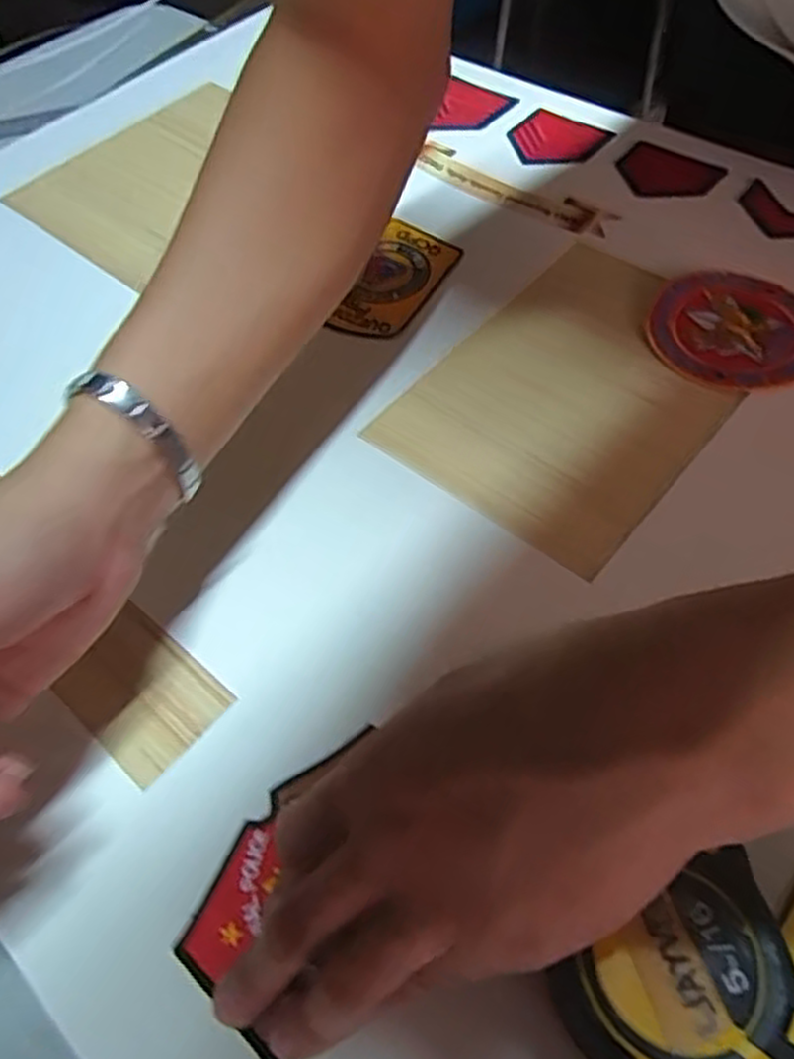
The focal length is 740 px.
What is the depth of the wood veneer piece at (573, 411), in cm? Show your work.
Endpoints: (664, 279), (473, 509)
Real span ≈ 15.6 cm
Apparent span = sqrt((664 - 473)^2 + (509 - 279)^2) = 299 px
Depth = focal length * real span / apparent span = 740 * 15.6 / 299 = 38.6 cm
